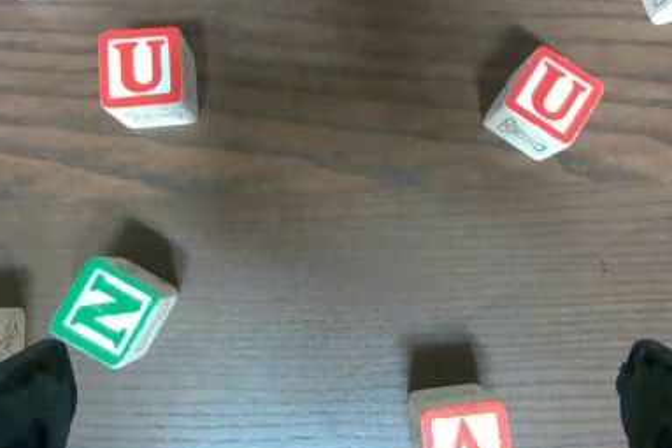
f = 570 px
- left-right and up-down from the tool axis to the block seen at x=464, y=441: right: 43 mm / down: 96 mm
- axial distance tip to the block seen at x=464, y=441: 64 mm
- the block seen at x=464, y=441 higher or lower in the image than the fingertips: lower
